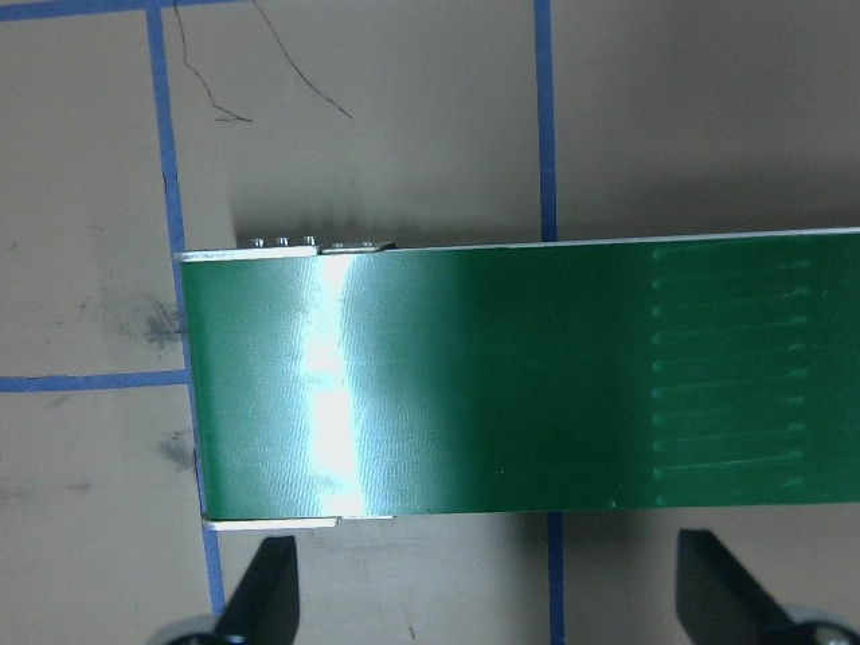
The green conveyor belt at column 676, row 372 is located 21.9 cm from the end effector's fingertips.
